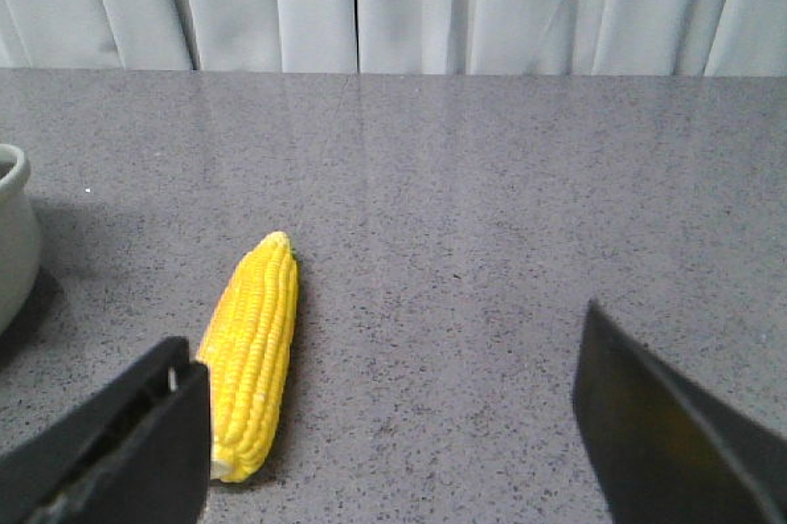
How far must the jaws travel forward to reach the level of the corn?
Around 0.193 meters
